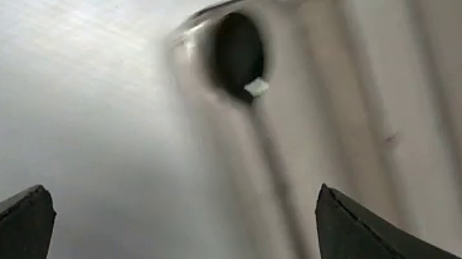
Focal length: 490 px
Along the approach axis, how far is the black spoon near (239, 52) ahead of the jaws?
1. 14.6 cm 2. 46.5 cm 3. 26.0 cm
1
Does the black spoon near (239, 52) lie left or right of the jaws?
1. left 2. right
2
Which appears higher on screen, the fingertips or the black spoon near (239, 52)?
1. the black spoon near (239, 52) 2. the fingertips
1
